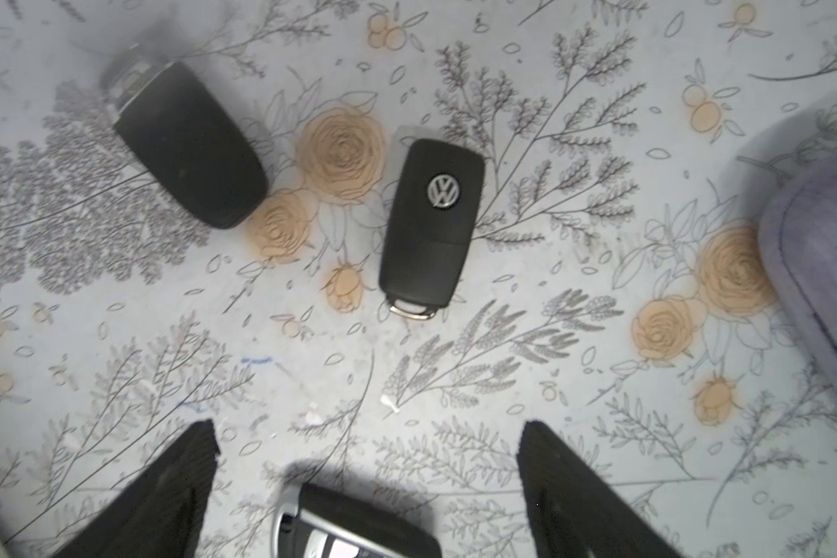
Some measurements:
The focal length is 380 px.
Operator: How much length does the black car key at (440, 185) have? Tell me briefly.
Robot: It comes to about 2.9 inches.
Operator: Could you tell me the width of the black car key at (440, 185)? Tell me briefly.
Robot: The black car key at (440, 185): about 1.3 inches.
